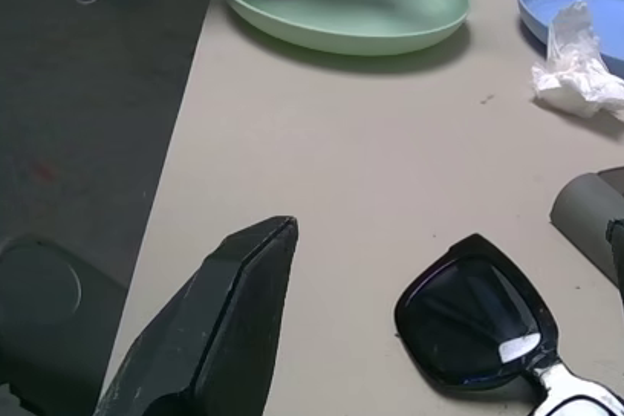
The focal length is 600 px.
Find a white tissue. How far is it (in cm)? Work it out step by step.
Pixel: (575, 83)
Edge pixels: (536, 96), (600, 57)
Size in the image = sqrt((600 - 536)^2 + (96 - 57)^2) = 75 px
Real size: about 5.0 cm
Distance = focal length * real size / size in the image = 600 * 5.0 / 75 = 40.0 cm
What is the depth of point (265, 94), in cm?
34.2
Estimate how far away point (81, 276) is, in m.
0.384
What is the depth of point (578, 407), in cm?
19.3
